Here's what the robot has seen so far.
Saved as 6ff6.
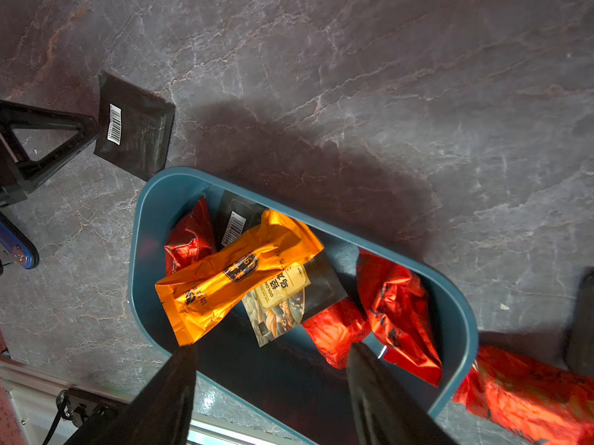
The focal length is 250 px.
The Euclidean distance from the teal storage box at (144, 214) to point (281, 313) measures 5.4 inches.
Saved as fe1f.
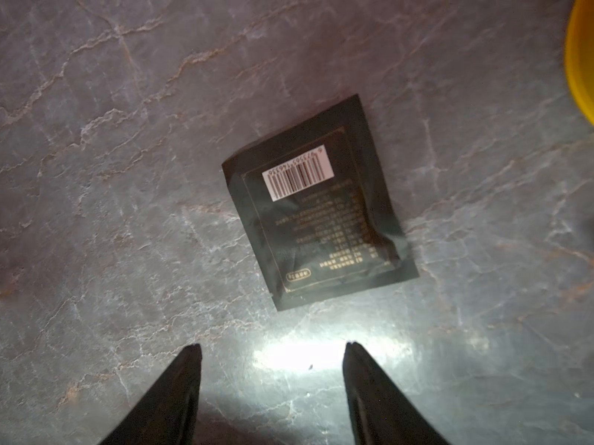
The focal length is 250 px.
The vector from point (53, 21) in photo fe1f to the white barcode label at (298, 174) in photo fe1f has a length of 7.1 inches.
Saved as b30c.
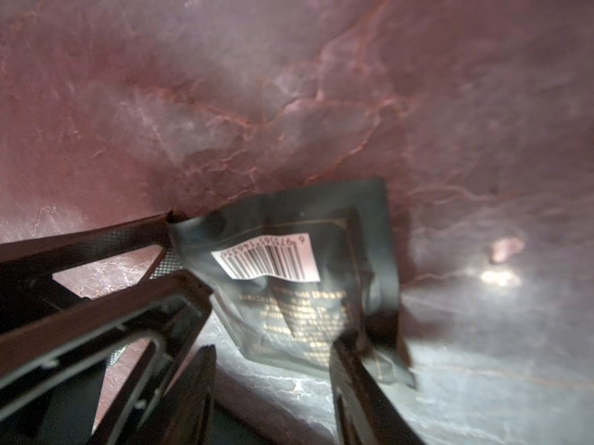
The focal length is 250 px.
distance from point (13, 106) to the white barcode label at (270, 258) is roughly 5.9 inches
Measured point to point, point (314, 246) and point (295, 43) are 2.1 inches apart.
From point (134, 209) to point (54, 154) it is 2.1 inches.
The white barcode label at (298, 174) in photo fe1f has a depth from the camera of 5.4 inches.
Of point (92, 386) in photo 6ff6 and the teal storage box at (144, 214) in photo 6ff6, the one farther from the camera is point (92, 386) in photo 6ff6.
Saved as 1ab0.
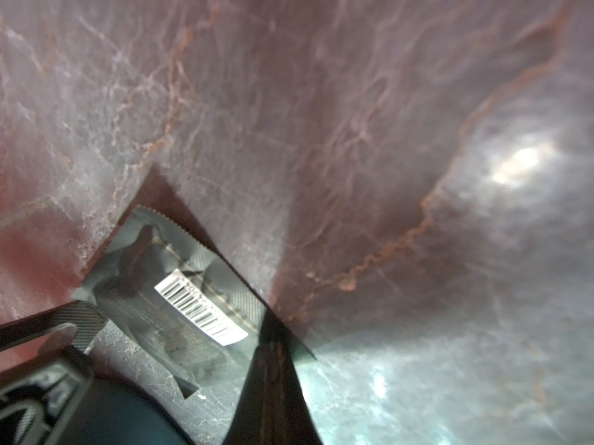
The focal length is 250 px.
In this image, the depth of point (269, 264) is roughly 3.0 inches.
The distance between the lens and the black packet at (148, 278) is 3.7 inches.
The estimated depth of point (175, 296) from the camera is 3.7 inches.
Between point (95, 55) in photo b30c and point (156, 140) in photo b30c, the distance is 1.3 inches.
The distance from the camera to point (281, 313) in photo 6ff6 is 8.4 inches.
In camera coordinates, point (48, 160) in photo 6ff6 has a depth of 7.5 inches.
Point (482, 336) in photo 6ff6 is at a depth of 8.8 inches.
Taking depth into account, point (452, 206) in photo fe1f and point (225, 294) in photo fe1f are 5.3 inches apart.
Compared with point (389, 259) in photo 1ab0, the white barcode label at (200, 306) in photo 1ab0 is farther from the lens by 1.2 inches.
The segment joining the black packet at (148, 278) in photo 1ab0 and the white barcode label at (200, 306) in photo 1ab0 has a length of 1.0 inches.
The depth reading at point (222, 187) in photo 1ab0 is 2.6 inches.
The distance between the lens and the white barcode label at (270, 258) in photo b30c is 3.6 inches.
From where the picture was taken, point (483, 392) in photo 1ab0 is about 3.1 inches away.
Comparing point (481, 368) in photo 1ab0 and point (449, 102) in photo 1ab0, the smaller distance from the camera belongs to point (449, 102) in photo 1ab0.
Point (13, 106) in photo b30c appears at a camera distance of 4.3 inches.
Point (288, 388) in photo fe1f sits 6.6 inches from the camera.
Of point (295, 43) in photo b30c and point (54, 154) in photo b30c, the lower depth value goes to point (295, 43) in photo b30c.
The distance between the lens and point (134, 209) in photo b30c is 4.4 inches.
